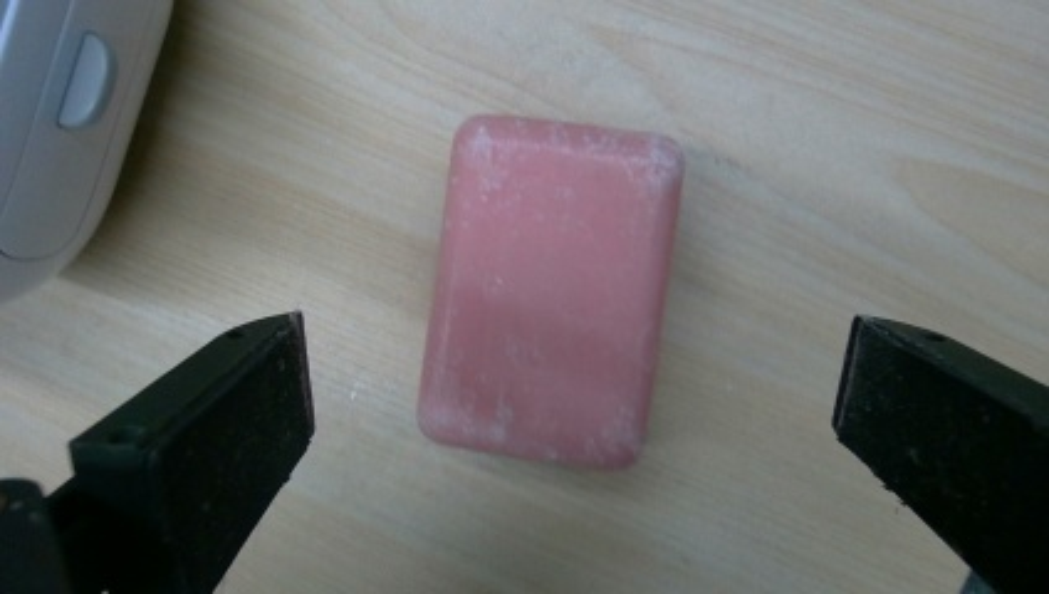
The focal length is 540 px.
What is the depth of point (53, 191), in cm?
11.8
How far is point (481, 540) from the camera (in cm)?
15.2
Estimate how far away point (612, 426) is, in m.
0.117
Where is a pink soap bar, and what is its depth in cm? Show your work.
Position in the image: (562, 189)
Endpoints: (528, 455), (573, 124)
Size in the image = sqrt((573 - 528)**2 + (455 - 124)**2) = 334 px
Real size ~ 7.4 cm
Distance = focal length * real size / size in the image = 540 * 7.4 / 334 = 12.0 cm
